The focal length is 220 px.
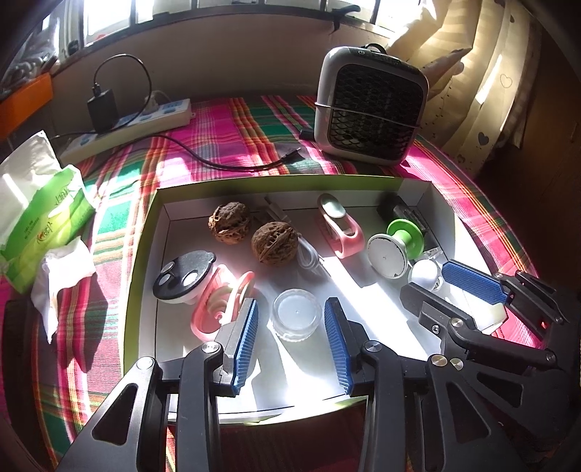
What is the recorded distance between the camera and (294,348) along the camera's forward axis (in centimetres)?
11.9

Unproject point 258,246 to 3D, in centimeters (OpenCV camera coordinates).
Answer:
(-1.9, 0.0, 13.4)

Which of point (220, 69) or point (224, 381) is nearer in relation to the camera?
point (224, 381)

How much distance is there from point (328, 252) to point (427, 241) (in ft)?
0.324

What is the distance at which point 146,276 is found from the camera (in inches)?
4.43

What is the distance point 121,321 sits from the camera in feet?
0.370

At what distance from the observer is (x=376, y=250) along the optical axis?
0.476ft

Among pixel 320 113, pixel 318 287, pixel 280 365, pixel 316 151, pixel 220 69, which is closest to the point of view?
pixel 280 365

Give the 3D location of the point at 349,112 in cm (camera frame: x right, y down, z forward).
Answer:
(5.9, -13.4, 18.9)

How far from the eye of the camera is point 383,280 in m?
0.150

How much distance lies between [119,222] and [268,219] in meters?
0.138

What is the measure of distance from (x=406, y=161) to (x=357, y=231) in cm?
20.2

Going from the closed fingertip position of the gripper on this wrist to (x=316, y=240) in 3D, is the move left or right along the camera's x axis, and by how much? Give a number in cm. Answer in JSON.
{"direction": "right", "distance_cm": 2.0}

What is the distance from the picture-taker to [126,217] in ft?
0.532

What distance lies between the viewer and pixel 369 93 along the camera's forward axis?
170 mm

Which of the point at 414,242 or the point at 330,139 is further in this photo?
the point at 330,139

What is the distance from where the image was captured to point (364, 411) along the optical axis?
0.324ft

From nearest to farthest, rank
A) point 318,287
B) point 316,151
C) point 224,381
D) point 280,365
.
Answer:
1. point 224,381
2. point 280,365
3. point 318,287
4. point 316,151

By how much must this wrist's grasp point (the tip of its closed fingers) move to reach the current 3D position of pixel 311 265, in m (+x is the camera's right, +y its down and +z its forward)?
(0.014, -0.023, 0.014)

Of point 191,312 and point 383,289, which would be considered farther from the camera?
point 383,289

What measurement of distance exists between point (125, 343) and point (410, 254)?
181 mm

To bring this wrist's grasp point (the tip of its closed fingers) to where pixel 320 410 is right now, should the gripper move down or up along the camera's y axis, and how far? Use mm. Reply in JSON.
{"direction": "down", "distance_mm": 30}

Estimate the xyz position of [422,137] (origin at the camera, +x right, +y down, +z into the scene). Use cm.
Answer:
(26.8, -22.2, 35.4)

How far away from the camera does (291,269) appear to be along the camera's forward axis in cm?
14.9

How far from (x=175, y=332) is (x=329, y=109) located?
23.0 centimetres

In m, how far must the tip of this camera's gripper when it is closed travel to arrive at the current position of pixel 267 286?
0.020

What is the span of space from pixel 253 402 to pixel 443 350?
10.1 centimetres
